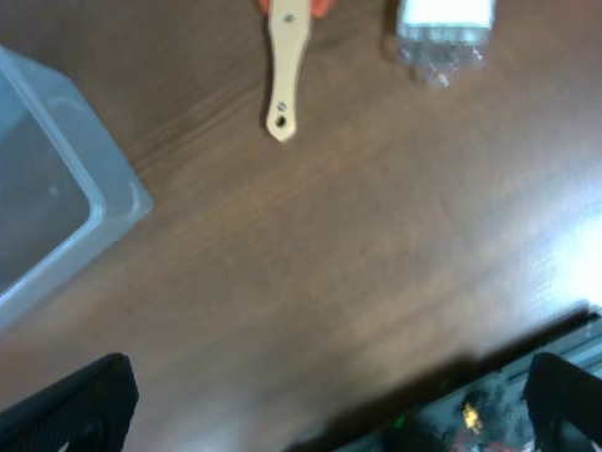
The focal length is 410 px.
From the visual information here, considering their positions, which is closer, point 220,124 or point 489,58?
point 489,58

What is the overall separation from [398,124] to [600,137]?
0.17 metres

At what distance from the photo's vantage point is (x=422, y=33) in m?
0.33

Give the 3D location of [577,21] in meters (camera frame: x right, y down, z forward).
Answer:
(0.232, -0.171, 0.324)

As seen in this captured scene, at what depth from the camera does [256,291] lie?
402 millimetres

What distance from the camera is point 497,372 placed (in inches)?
13.22

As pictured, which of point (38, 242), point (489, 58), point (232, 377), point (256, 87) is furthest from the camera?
point (38, 242)

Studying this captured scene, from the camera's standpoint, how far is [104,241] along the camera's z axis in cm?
40.0

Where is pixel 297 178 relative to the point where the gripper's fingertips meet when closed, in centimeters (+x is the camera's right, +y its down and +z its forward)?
(-0.8, -7.9, 28.9)

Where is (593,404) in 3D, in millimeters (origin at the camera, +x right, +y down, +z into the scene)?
(52, 32, 68)

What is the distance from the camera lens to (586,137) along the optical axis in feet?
1.08

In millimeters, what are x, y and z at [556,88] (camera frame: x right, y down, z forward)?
(218, -117, 332)

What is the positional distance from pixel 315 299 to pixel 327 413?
11.5 cm

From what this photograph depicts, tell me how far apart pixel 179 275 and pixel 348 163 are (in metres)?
0.20

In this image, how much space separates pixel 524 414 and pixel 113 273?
0.41 meters

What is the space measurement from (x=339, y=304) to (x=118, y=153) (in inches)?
10.35

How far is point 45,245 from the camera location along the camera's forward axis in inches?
17.57

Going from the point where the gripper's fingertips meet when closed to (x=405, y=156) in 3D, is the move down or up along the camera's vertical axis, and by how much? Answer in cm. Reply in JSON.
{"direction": "up", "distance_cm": 9.7}

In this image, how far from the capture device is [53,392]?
0.07 m

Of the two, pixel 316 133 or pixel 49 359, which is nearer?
pixel 316 133

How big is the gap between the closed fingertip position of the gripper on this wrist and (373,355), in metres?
0.31

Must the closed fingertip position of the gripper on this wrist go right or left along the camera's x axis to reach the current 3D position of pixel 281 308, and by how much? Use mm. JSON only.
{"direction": "left", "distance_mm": 24}

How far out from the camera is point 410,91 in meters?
0.36

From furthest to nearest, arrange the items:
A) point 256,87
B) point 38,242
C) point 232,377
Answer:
point 38,242, point 232,377, point 256,87

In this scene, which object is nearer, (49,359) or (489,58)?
(489,58)

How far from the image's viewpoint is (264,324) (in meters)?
0.40

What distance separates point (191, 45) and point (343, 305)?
11.33 inches
